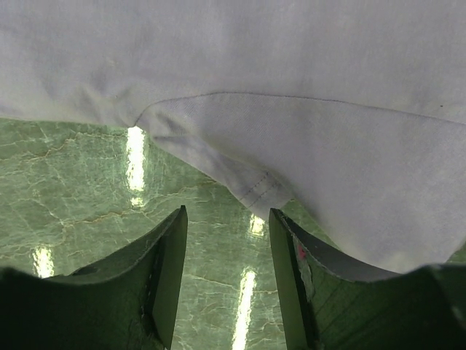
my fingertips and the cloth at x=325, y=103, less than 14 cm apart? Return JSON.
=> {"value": true}
